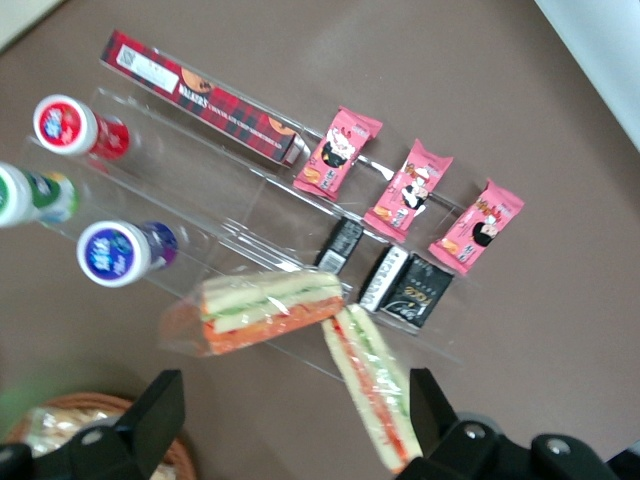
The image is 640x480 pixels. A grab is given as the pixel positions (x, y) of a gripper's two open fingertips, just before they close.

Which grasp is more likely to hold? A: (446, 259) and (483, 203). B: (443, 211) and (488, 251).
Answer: B

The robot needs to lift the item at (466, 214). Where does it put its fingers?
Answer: [[448, 209], [492, 244]]

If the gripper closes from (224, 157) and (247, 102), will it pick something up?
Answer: No

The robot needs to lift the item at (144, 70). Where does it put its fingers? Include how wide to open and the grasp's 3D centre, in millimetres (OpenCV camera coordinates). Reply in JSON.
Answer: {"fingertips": [[193, 127], [219, 79]], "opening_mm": 65, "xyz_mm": [-141, -163, 458]}

